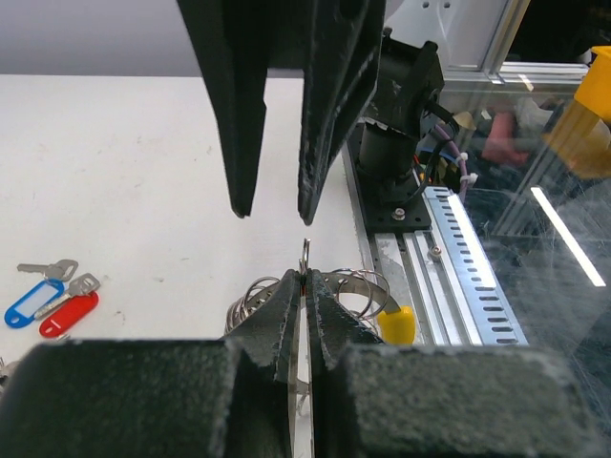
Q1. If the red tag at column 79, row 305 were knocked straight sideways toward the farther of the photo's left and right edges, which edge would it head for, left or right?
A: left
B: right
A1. B

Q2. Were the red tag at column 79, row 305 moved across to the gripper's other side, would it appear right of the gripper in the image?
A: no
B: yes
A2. B

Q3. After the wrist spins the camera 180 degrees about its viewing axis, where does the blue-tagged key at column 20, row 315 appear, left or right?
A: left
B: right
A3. B

